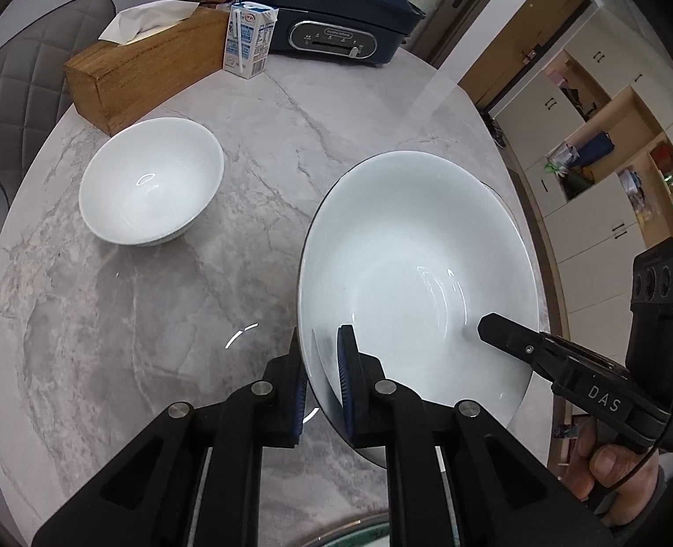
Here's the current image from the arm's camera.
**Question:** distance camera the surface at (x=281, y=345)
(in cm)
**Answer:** 22.4cm

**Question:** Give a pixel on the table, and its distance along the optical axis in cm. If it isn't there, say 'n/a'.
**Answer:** (x=155, y=314), 19.1cm

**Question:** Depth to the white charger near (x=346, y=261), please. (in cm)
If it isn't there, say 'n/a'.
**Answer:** n/a

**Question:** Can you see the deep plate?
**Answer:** yes

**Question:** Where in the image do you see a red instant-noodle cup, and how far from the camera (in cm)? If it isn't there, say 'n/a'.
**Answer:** n/a

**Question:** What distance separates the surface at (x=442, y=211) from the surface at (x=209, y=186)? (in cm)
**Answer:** 16.4cm

